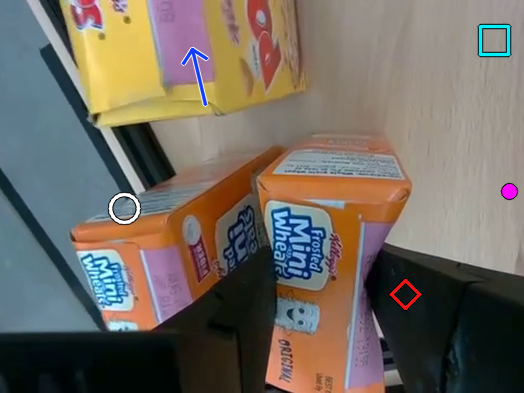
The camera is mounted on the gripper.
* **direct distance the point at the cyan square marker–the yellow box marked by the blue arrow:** 16 centimeters
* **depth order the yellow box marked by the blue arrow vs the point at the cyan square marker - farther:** The point at the cyan square marker
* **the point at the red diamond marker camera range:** 7 centimeters
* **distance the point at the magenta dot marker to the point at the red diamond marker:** 16 centimeters
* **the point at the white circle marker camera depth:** 13 centimeters
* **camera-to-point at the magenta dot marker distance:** 19 centimeters
